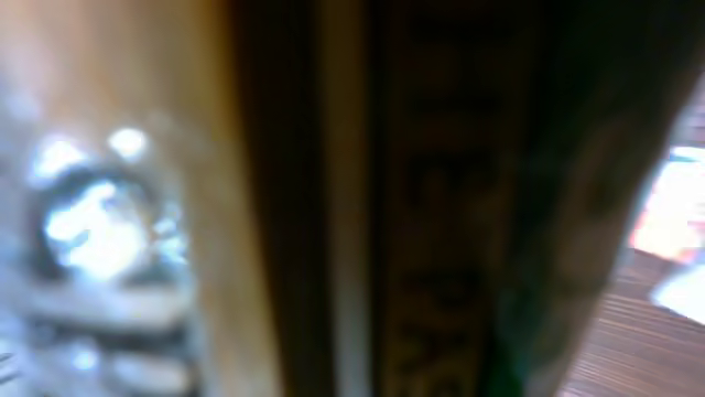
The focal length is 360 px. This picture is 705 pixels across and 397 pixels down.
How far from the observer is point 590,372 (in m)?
0.283

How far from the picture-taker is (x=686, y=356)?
258mm

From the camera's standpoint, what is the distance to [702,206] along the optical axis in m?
0.249

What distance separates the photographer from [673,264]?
0.848ft

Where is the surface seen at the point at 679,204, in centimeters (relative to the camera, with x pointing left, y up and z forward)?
(-23.8, -0.5, 25.6)

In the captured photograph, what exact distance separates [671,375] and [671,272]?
0.249 feet

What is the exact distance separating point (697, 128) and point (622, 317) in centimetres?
14.7

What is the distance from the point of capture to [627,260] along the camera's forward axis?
0.889 feet

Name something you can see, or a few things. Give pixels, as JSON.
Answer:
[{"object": "packet", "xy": [441, 222]}]

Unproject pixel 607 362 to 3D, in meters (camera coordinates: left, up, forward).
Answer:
(-0.203, -0.130, 0.278)

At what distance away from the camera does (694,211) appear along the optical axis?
0.251 meters

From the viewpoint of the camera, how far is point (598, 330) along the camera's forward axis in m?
0.280

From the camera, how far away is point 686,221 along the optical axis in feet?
0.830
